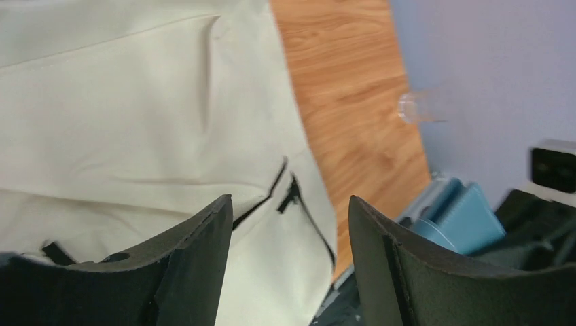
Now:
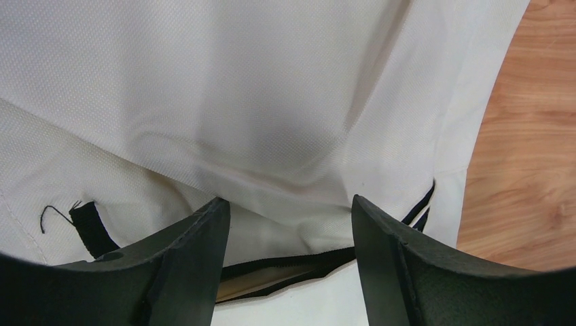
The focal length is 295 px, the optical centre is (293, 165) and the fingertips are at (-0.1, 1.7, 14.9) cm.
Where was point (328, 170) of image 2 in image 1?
[209, 164]
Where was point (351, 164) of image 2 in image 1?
[223, 157]
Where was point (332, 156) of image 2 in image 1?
[207, 154]
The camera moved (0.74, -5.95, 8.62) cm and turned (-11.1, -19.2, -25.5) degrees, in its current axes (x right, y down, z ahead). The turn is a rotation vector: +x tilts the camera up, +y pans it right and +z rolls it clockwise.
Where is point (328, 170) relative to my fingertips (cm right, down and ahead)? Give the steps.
Match in image 1: (209, 164)
Lens distortion: small
Corrected for the turn = (209, 164) rotated by (11.1, 19.2, 25.5) degrees = (327, 94)
Parallax in y = 94 - 170 = -76 px
Pixels from centre = 94 - 165 = -71 px
Depth = (focal length * move down - pixels from centre * move ahead) / parallax = (295 * (-5.95) - (-71) * 8.62) / (-76) = (-1755.25 - (-612.02)) / (-76) = -1143.23 / (-76) = 15.0 cm
Right of the camera = (x - centre x) * depth / focal length = (328 - 293) * 15.0 / 295 = 1.8 cm
Down from the camera = (y - centre y) * depth / focal length = (170 - 165) * 15.0 / 295 = 0.3 cm
From the fingertips = (right, down, depth) - fingertips = (1.8, 0.3, 15.0) - (-0.1, 1.7, 14.9) = (1.9, -1.4, 0.1) cm
Between the fingers? maybe
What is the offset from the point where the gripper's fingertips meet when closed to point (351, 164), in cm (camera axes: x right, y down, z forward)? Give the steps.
Match in image 1: (223, 157)
Lens distortion: small
Corrected for the turn = (223, 157) rotated by (11.1, 19.2, 25.5) degrees = (343, 93)
Parallax in y = 93 - 164 = -71 px
Pixels from centre = 93 - 165 = -72 px
Depth = (focal length * move down - pixels from centre * move ahead) / parallax = (295 * (-5.95) - (-72) * 8.62) / (-71) = (-1755.25 - (-620.64)) / (-71) = -1134.61 / (-71) = 16.0 cm
Right of the camera = (x - centre x) * depth / focal length = (351 - 293) * 16.0 / 295 = 3.1 cm
Down from the camera = (y - centre y) * depth / focal length = (164 - 165) * 16.0 / 295 = -0.1 cm
From the fingertips = (right, down, depth) - fingertips = (3.1, -0.1, 16.0) - (-0.1, 1.7, 14.9) = (3.2, -1.8, 1.1) cm
Between the fingers? no
